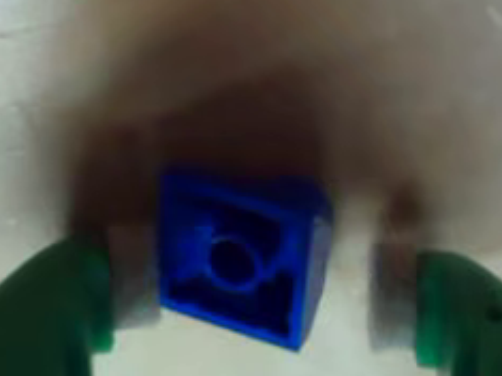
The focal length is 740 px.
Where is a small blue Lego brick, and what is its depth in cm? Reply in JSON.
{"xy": [242, 244], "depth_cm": 11.9}
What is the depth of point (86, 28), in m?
0.11
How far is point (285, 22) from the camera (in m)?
0.11
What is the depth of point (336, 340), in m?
0.14
